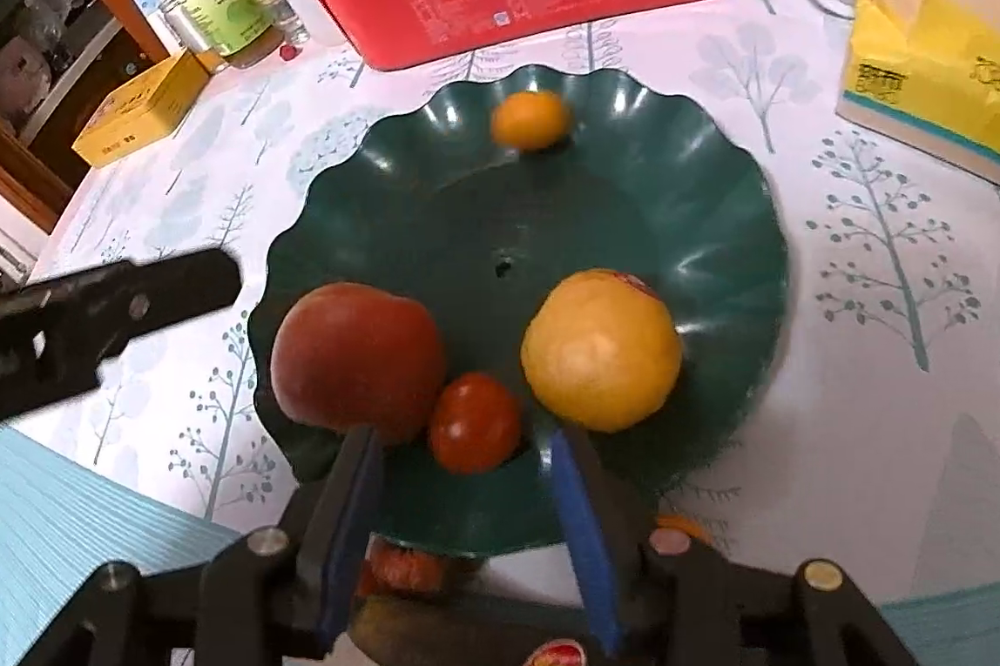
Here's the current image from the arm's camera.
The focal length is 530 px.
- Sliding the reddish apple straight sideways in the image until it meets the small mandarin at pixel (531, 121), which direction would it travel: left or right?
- Right.
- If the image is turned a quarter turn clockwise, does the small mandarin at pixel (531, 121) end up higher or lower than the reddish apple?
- Lower.
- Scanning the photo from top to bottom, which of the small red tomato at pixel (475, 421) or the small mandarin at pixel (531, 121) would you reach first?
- The small mandarin.
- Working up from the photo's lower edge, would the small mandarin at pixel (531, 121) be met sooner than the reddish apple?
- No.
